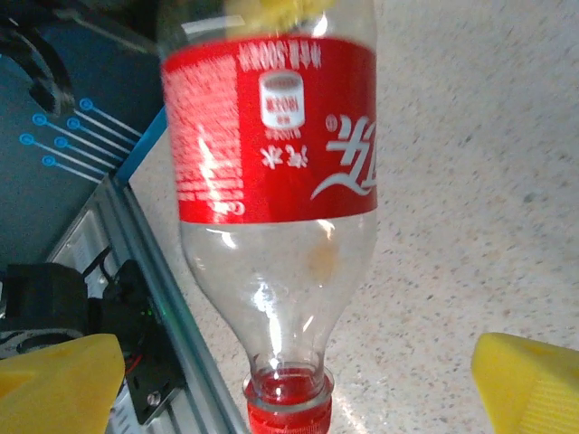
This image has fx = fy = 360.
Operator: the red label, width
I need it in meters.
Robot: 0.058
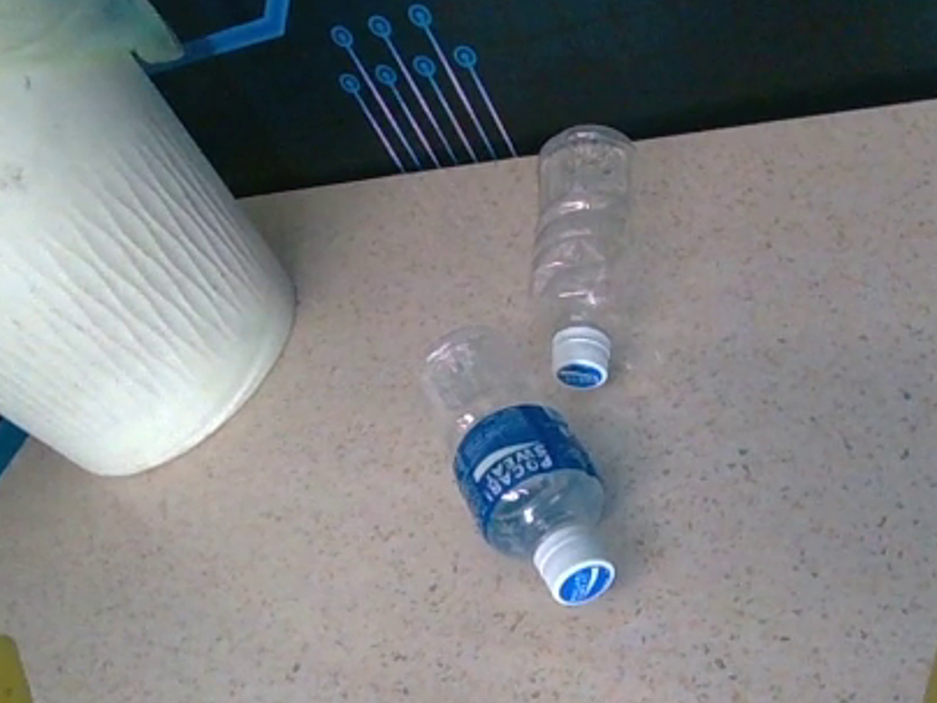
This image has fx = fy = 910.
Operator: the bottle at pixel (532, 488), width
I need it in meters.
Robot: 0.059
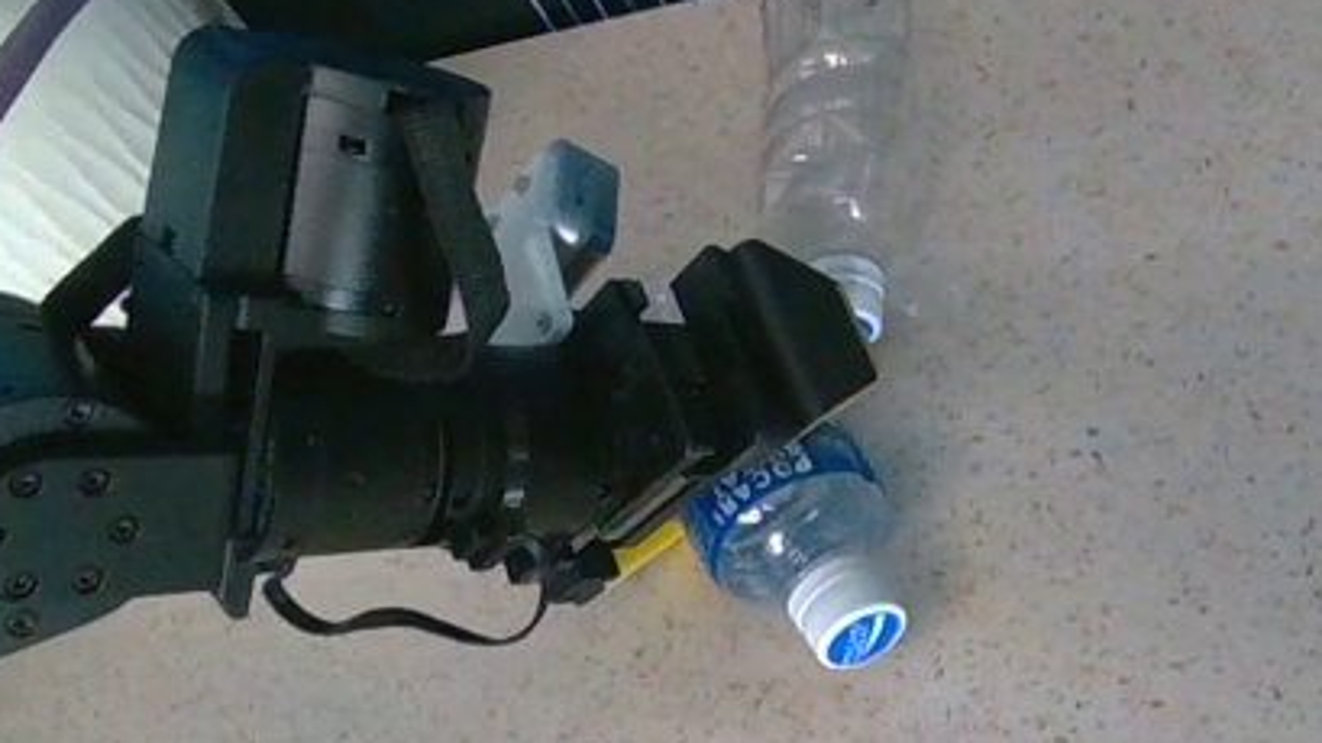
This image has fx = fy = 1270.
Operator: the cap at pixel (845, 612), width
I need it in meters.
Robot: 0.028
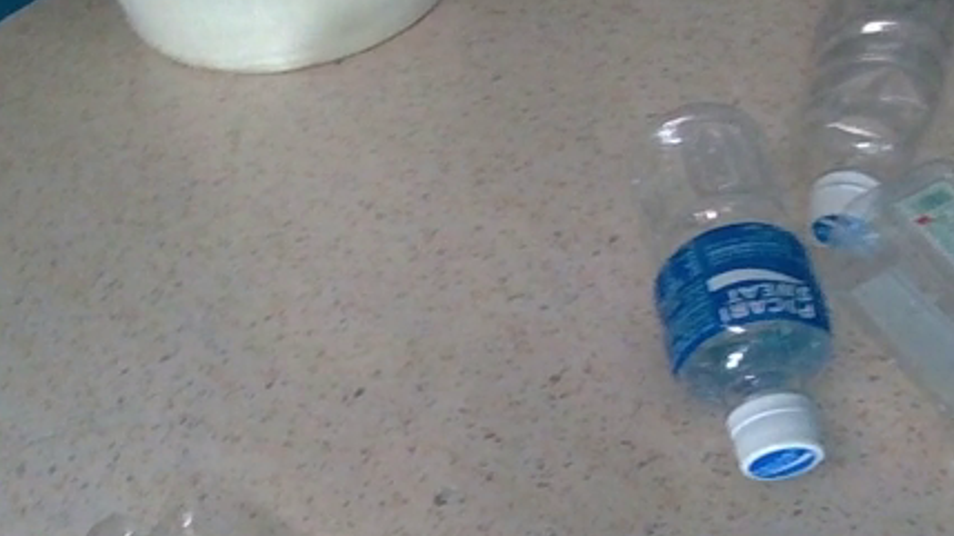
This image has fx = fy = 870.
Operator: the blue-labelled bottle at pixel (739, 301), width
I need it in meters.
Robot: 0.059
